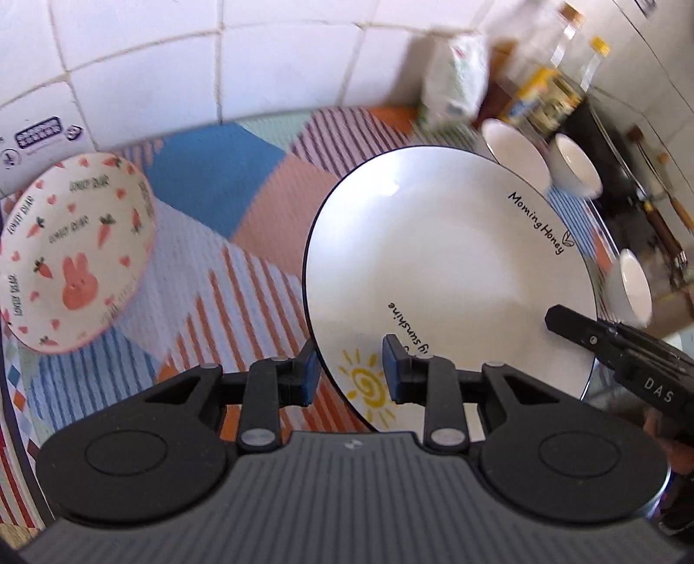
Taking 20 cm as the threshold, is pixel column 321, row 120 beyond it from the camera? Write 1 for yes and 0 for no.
1
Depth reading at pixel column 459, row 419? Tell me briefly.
Pixel column 459, row 419 has a depth from the camera of 7 cm.
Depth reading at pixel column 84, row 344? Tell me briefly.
The depth of pixel column 84, row 344 is 18 cm.
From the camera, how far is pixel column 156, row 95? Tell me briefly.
The camera sees pixel column 156, row 95 at a depth of 24 cm.
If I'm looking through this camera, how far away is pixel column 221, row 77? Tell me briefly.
The depth of pixel column 221, row 77 is 26 cm.
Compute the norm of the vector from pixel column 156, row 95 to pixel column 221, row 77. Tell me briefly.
distance from pixel column 156, row 95 to pixel column 221, row 77 is roughly 7 cm
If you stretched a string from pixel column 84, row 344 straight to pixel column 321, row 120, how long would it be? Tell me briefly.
The 3D distance between pixel column 84, row 344 and pixel column 321, row 120 comes to 32 cm.
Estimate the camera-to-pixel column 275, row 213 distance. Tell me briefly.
Pixel column 275, row 213 is at a depth of 28 cm.
